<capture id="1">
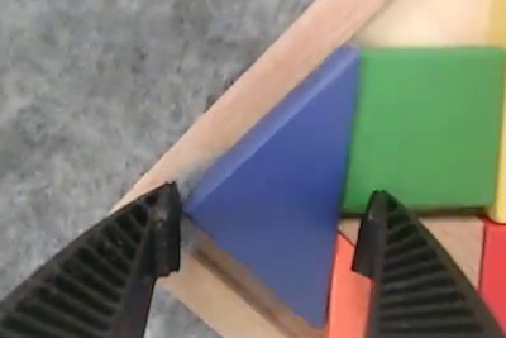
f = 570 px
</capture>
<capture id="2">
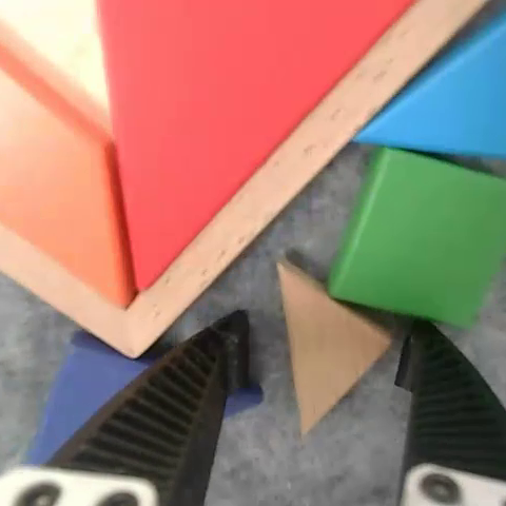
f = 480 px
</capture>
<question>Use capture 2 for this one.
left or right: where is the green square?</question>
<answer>Right.</answer>
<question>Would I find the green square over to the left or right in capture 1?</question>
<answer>Right.</answer>
